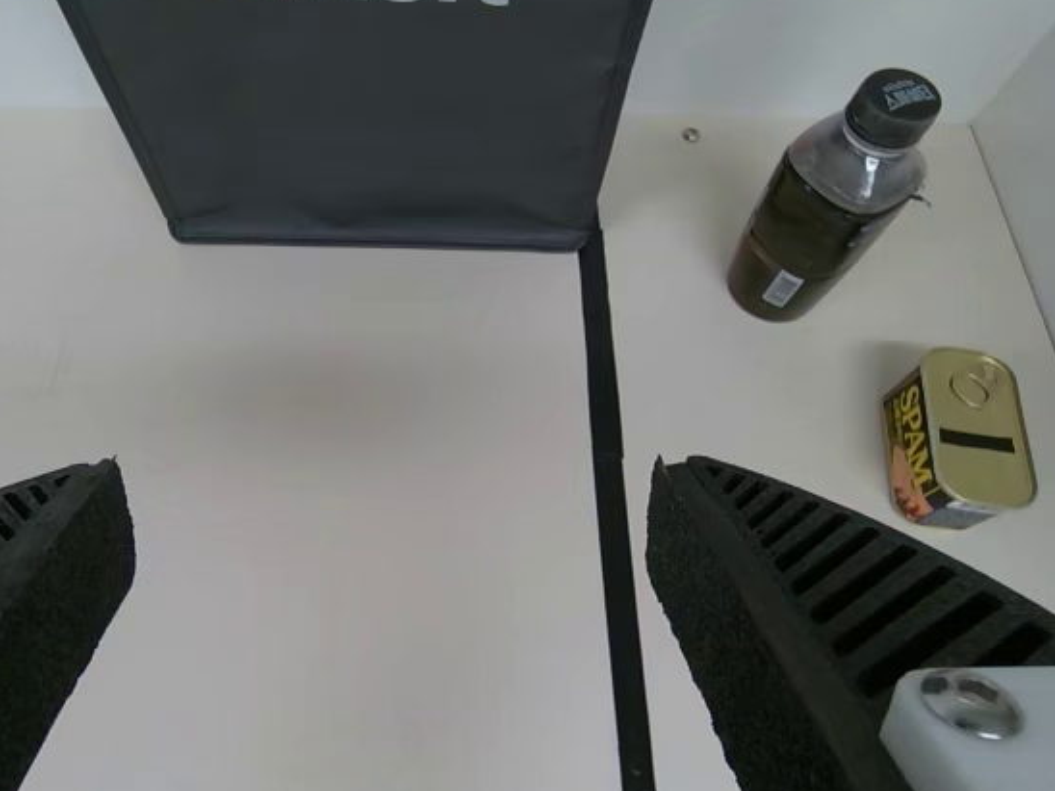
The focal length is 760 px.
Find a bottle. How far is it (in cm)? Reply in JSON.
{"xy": [851, 172], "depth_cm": 41.0}
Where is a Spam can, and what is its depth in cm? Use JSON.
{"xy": [953, 418], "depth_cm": 43.7}
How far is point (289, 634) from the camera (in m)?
0.42
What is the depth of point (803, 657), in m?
0.07
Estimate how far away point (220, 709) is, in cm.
40.7
